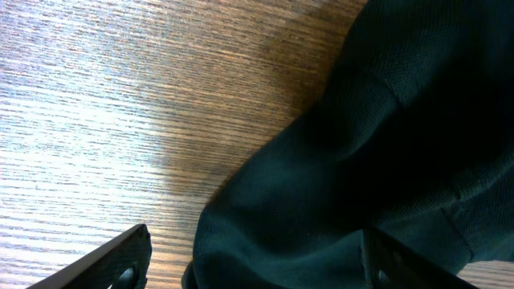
Lining the jaws up with the dark fabric at 391,160 requires a translation of 52 millimeters to the right and 23 millimeters up.
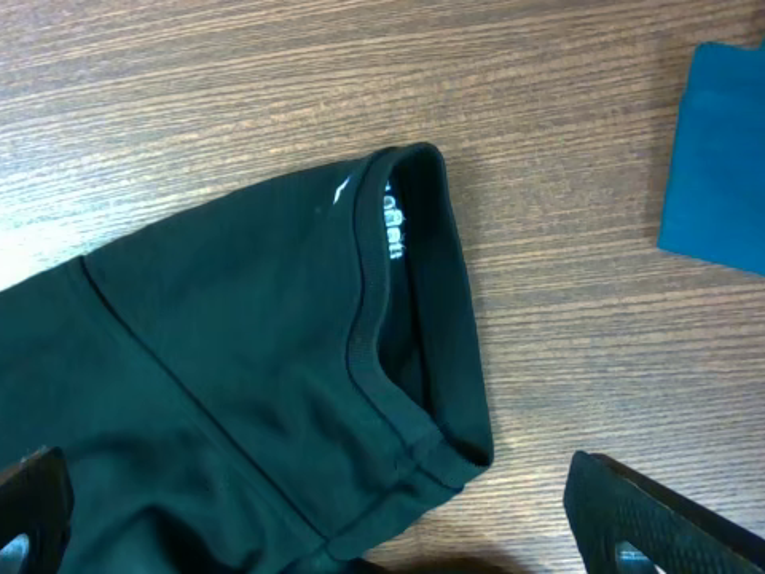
Lining the jaws up with the teal-blue garment at 754,201 requires a translation of 158 millimeters to the right and 20 millimeters up.
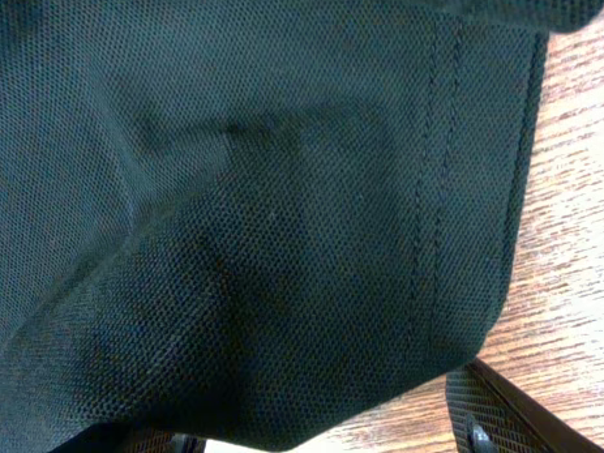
Lining the jaws up with the dark fabric at 227,154 requires a translation of 22 millimeters to the left and 47 millimeters up.
